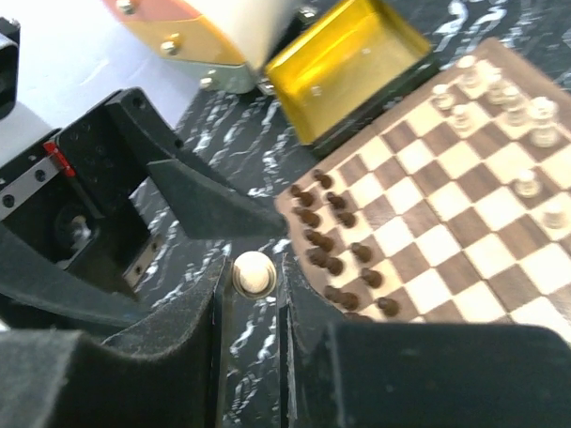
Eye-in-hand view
point [528, 18] camera depth = 421 millimetres
point [169, 163] depth from viewpoint = 232 millimetres
depth reading for point [38, 100] = 623 millimetres
point [84, 182] distance to camera = 204 millimetres
point [303, 194] observed depth = 450 millimetres
viewer distance to point [453, 150] = 386 millimetres
depth to point [364, 54] = 525 millimetres
3D distance between point [38, 100] and point [528, 18] = 667 millimetres
